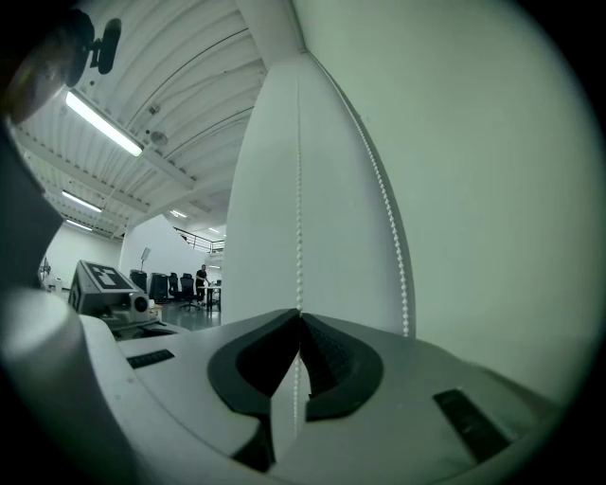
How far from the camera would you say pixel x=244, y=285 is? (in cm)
17
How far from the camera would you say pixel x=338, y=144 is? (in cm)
18
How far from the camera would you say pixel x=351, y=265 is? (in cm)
14
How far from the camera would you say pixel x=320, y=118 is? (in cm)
21
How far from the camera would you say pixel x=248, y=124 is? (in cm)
27
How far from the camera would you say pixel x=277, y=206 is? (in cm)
18
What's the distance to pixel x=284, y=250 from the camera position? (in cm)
16
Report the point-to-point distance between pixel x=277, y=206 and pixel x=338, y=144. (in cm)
13
